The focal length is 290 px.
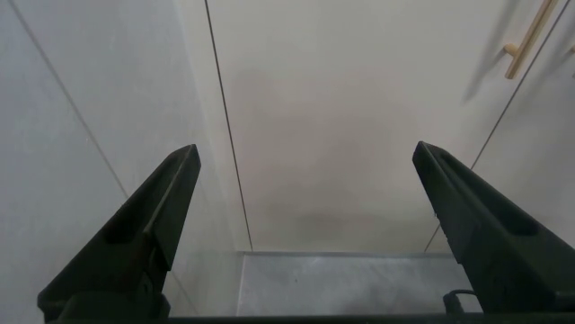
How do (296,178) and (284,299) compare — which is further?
(284,299)

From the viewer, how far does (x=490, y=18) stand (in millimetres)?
303

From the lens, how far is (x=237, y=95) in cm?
36.7

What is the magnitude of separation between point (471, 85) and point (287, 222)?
14.42 inches

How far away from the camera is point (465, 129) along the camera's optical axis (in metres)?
0.404

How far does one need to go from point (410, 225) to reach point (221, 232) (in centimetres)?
36.1

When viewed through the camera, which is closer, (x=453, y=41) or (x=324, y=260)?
(x=453, y=41)

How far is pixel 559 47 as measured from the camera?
326 millimetres

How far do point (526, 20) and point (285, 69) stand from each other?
264 mm

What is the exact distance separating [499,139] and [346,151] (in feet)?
0.721

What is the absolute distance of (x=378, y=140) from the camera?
41.9 cm

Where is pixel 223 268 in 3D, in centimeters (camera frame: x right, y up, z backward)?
(-11.4, -18.2, -52.1)

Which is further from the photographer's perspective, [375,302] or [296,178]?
[375,302]

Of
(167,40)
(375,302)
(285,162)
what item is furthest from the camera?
(375,302)

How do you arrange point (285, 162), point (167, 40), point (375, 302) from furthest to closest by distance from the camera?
point (375, 302)
point (285, 162)
point (167, 40)

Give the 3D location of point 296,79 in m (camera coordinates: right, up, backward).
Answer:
(0.011, 0.104, -0.350)

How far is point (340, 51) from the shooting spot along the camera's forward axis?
1.073ft

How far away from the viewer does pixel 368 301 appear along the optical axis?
65.8 centimetres

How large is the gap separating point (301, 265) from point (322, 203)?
25.9 centimetres

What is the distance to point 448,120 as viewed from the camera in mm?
393

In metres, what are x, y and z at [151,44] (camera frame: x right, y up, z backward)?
(-0.122, 0.109, -0.260)

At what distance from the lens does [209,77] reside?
35.5 centimetres

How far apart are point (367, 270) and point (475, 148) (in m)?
0.406
